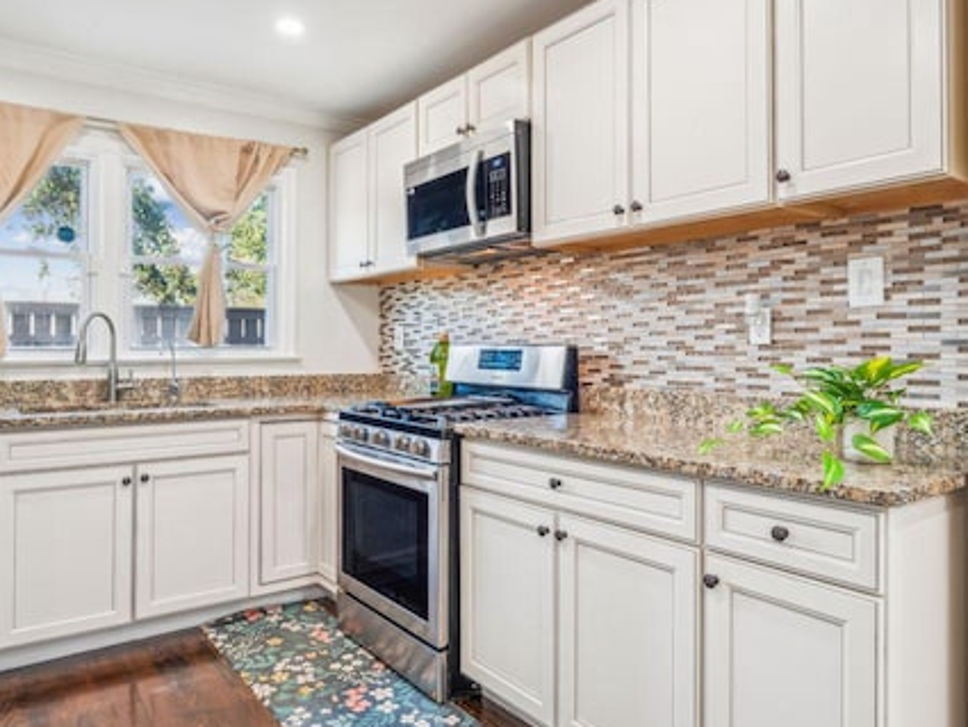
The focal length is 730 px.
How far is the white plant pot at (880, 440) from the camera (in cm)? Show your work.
Endpoints: (838, 441), (896, 441)
Actual size ~ 13.5 cm
Size in the image = 896 - 838 = 58 px
Distance from the camera = focal length * actual size / size in the image = 730 * 13.5 / 58 = 169.9 cm
